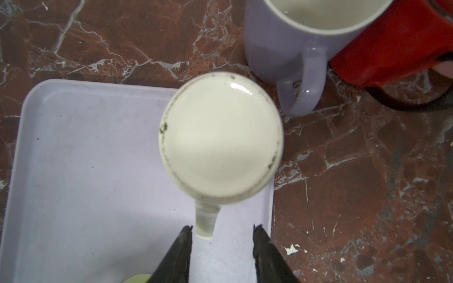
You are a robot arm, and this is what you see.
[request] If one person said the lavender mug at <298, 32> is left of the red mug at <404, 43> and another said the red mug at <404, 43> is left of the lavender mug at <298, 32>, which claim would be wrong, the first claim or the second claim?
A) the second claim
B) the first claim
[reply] A
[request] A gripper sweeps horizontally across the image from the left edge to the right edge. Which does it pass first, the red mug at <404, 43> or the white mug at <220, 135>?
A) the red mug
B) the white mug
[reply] B
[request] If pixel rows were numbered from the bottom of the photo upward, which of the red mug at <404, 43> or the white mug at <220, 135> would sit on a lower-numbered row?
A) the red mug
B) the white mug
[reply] B
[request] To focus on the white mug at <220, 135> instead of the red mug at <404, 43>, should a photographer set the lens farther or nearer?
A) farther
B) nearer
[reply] B
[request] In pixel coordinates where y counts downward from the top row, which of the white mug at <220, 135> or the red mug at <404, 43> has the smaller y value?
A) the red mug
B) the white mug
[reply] A
